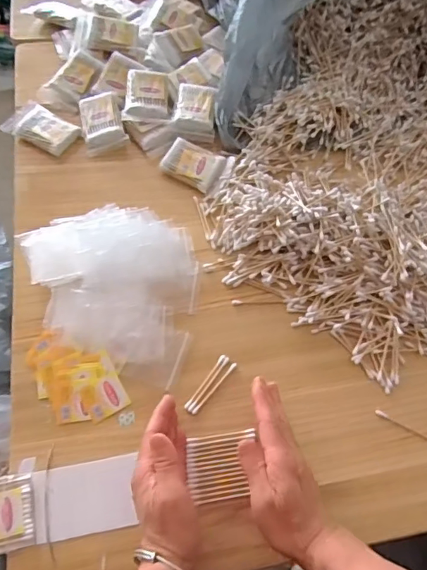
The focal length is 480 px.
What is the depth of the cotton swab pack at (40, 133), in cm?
63.9
